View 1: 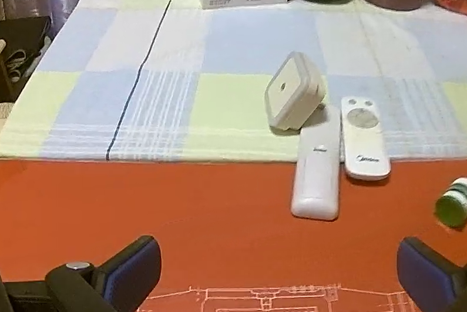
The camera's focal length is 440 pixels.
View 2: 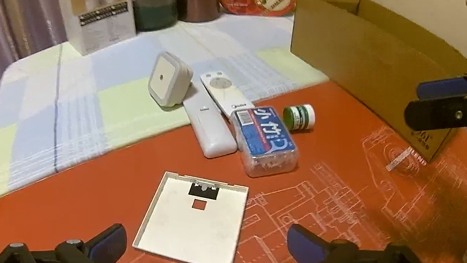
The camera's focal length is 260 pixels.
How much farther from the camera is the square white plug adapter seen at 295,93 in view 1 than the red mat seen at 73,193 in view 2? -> 14.5 centimeters
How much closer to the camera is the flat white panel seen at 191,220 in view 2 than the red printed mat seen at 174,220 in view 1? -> 10.8 centimeters
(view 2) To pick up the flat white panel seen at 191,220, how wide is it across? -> Approx. 8.9 centimeters
